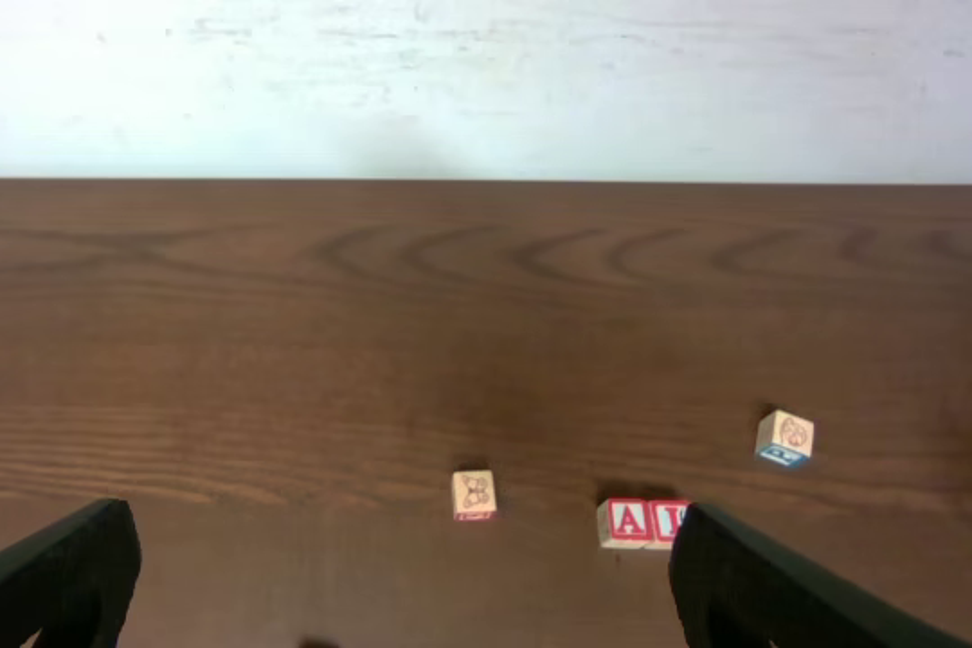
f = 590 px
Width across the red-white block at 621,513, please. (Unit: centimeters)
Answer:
3.5 centimeters
